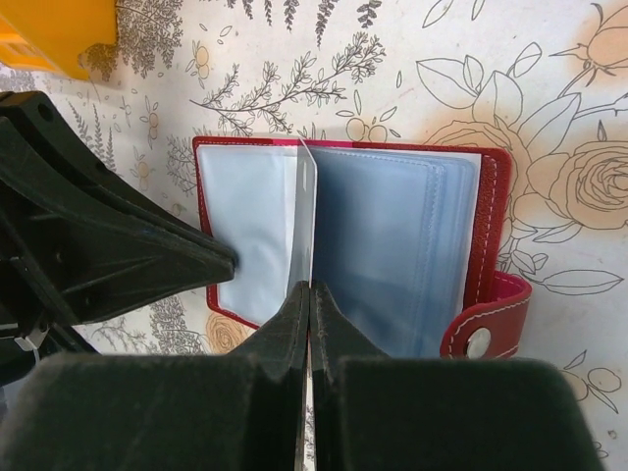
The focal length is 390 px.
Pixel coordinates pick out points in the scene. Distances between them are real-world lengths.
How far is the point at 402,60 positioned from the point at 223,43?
0.331 ft

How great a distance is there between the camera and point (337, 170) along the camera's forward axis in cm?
16.0

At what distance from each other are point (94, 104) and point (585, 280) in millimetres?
323

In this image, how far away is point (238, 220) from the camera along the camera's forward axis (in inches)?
7.93

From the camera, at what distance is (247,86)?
7.45 inches

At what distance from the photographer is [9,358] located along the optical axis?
43.5 cm

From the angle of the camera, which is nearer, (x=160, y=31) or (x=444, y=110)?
(x=444, y=110)

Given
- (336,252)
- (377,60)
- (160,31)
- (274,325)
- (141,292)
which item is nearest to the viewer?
(274,325)

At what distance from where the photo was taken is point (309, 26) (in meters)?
0.162

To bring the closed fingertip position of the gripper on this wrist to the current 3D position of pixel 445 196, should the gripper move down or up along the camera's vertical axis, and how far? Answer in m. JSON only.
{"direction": "up", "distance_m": 0.035}

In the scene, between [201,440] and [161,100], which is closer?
[201,440]

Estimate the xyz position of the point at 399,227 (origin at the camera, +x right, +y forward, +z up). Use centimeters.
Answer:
(3.3, 14.7, 0.5)

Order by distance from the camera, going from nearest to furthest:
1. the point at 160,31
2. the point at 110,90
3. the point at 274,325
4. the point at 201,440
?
the point at 201,440 < the point at 274,325 < the point at 160,31 < the point at 110,90

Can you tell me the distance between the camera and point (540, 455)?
2.9cm

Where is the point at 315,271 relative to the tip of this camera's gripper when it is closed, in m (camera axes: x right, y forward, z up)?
(0.002, 0.028, 0.005)

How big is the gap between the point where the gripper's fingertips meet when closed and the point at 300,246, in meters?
0.032

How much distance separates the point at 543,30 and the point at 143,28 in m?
0.220

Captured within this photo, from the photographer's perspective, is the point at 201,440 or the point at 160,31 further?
the point at 160,31

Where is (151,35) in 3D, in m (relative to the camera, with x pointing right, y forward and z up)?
(-0.098, 0.229, 0.122)

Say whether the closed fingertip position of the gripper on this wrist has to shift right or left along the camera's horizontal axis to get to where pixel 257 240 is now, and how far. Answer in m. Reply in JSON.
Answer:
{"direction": "left", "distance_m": 0.028}

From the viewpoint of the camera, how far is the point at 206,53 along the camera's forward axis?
203 millimetres

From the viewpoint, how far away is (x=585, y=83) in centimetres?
11.0

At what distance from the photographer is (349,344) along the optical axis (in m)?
0.085

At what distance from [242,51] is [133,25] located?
102 mm

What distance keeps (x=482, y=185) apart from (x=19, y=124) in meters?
0.182

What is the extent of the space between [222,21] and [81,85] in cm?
16.9

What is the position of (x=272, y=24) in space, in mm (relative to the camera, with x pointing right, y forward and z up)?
(-19, 173, 98)
